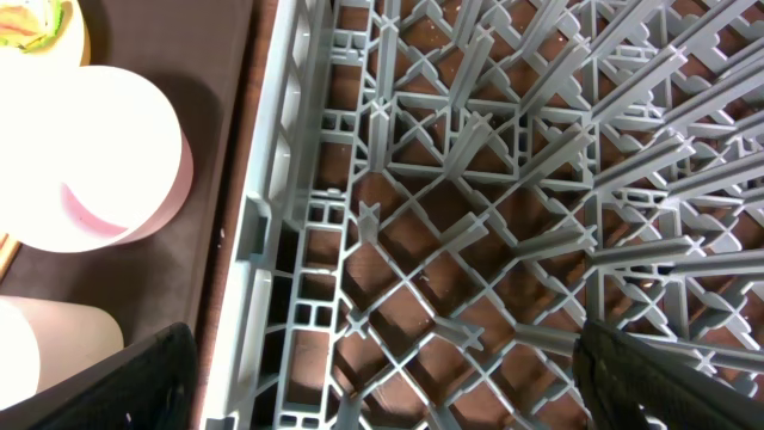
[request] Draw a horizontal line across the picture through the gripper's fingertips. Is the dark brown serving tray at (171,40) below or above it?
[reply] The dark brown serving tray at (171,40) appears above the gripper's fingertips in the picture.
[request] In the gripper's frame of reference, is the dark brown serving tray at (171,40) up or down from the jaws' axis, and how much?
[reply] Shift 6.9 centimeters up.
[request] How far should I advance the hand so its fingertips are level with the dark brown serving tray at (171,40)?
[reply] It's 26.0 centimeters.
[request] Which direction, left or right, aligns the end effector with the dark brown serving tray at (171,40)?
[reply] Hmm, left.
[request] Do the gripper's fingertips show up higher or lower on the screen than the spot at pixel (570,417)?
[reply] In the image, the gripper's fingertips appear higher than the spot at pixel (570,417).
